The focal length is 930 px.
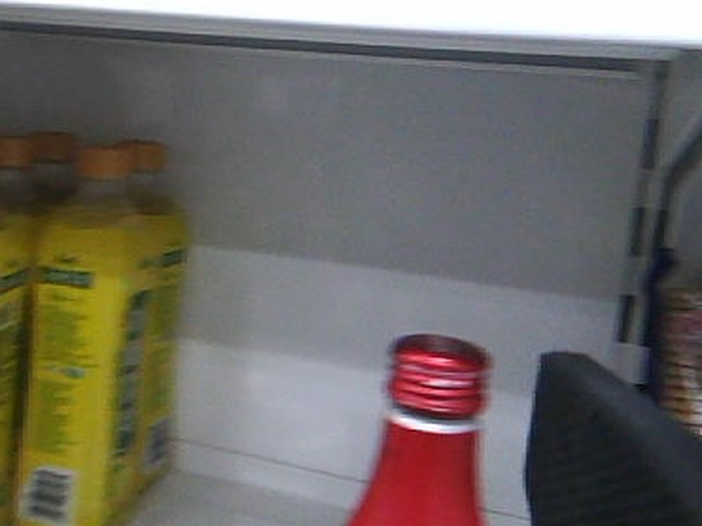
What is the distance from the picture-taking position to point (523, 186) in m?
0.546

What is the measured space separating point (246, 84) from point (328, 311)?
0.152m

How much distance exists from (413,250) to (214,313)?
5.36 inches

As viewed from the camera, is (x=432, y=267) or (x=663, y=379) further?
(x=432, y=267)

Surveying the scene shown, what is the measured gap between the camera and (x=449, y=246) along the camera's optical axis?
1.843 feet

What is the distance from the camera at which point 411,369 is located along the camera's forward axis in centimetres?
27.1

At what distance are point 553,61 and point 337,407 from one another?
246 millimetres

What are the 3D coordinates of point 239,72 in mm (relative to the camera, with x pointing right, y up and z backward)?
(-70, 120, -576)

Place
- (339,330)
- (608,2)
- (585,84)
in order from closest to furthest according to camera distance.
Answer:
(608,2) → (585,84) → (339,330)

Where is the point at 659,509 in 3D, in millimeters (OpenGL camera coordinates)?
(28, -23, -92)

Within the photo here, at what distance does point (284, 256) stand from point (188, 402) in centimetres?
11.9

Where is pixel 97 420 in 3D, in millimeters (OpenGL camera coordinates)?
(-135, -84, -494)

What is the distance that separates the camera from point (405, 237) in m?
0.567

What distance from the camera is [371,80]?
0.557 meters

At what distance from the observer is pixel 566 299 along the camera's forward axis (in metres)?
0.552

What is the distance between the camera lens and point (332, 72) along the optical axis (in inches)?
22.14

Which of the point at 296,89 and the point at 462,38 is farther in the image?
the point at 296,89

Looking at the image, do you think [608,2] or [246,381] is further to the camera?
[246,381]

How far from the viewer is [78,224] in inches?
19.31

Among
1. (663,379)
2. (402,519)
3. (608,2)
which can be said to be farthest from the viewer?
(663,379)

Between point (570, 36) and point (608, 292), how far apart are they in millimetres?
363

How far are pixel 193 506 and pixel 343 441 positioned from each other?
100 mm

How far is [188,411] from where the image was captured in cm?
61.5
